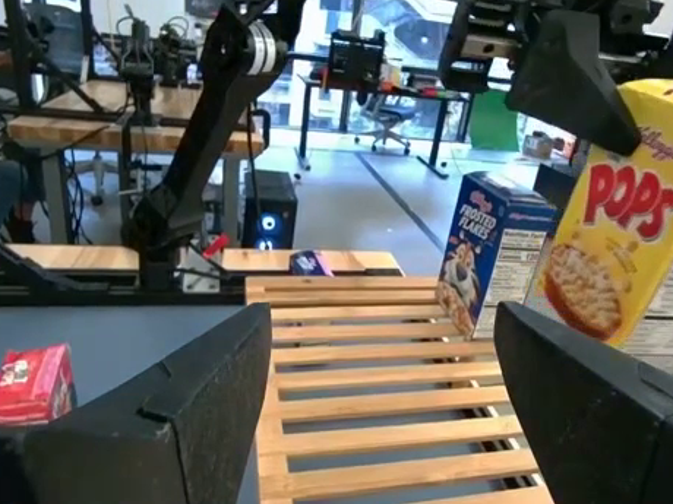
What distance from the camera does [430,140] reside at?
16.360 feet

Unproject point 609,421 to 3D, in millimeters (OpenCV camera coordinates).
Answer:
(39, 24, 67)

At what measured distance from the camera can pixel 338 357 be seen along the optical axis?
0.349m

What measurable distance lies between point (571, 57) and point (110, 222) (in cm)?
268.3

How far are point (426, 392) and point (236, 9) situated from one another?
381 millimetres

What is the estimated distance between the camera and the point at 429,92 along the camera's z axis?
4362mm

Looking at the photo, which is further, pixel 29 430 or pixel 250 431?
pixel 250 431

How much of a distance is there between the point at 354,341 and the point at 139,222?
15.38 inches

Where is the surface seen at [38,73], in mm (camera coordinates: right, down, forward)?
(-989, -594, 1594)

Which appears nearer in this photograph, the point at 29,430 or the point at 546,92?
the point at 29,430

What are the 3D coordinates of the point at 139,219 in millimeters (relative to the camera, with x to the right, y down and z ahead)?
(-257, -42, 631)

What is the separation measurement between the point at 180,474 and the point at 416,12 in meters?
4.912

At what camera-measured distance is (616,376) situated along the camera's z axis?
6.8 centimetres

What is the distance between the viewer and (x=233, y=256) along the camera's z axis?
0.801 metres

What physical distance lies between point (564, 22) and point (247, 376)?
233 mm

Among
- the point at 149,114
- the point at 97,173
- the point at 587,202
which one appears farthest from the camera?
the point at 97,173

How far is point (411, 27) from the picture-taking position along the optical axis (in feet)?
14.457

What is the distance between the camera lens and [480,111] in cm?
490.0

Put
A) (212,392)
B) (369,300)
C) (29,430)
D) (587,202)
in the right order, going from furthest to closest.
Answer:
1. (369,300)
2. (587,202)
3. (212,392)
4. (29,430)

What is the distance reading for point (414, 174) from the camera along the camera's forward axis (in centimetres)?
442.6

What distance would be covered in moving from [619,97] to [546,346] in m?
0.188

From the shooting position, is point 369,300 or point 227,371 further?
point 369,300

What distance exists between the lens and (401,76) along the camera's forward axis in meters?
4.347
